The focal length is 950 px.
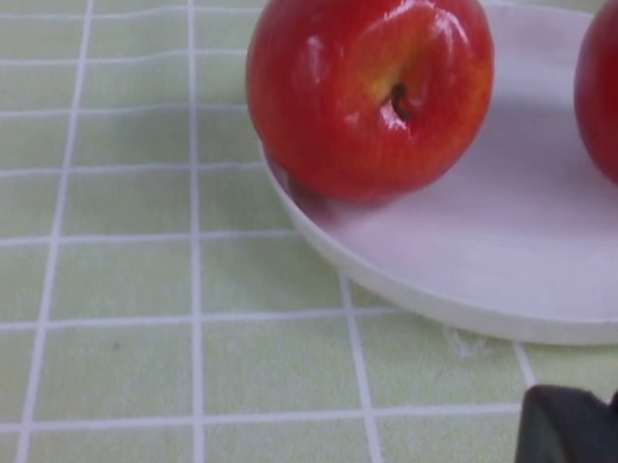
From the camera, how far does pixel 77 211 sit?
330 mm

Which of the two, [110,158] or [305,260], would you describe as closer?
[305,260]

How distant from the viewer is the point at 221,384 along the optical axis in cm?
27.4

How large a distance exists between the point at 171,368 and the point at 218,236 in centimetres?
6.1

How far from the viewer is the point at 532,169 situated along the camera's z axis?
1.157 feet

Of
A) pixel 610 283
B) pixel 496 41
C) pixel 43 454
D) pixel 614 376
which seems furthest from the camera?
pixel 496 41

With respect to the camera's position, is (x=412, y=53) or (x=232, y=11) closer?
(x=412, y=53)

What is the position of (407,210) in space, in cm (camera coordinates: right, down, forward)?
(3.4, -0.7, 33.2)

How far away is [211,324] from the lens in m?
0.291

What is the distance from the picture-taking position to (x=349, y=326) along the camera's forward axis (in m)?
0.293

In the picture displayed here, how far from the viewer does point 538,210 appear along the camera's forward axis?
335 mm

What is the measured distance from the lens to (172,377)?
10.79 inches

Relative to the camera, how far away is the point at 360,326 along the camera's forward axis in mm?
294

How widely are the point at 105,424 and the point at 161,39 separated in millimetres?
213

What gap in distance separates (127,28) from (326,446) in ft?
0.795

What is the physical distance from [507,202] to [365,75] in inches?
3.24

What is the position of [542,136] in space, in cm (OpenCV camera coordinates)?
(8.7, -3.5, 36.8)

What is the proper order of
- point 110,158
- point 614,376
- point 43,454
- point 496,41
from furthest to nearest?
point 496,41 > point 110,158 > point 614,376 > point 43,454

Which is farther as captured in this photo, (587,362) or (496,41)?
(496,41)

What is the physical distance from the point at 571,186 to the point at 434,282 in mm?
73

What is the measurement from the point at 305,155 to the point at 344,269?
38mm

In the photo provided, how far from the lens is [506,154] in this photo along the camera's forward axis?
0.360m

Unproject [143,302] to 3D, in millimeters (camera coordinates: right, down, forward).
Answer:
(-53, 23, 297)
